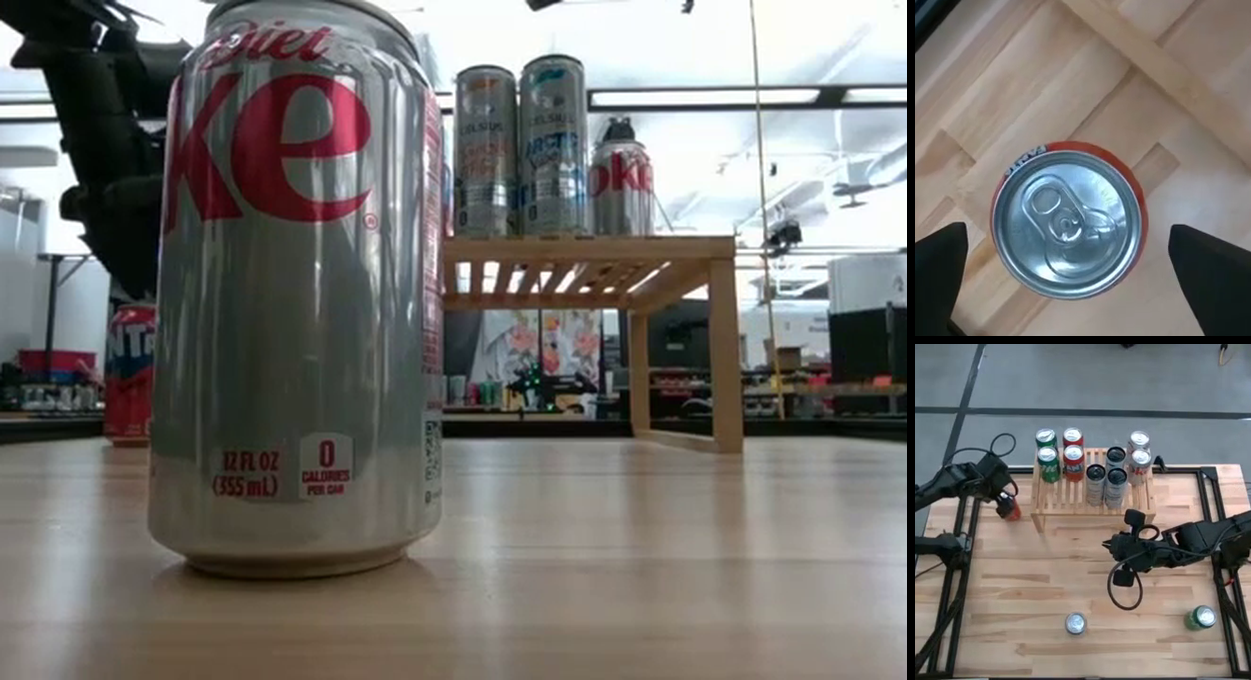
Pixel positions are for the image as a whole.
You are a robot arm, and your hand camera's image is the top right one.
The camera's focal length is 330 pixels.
**Question:** Compute the distance along the gripper's forward axis from the finger tips to the orange-red can at (1066, 223).
**Answer:** 9 mm.

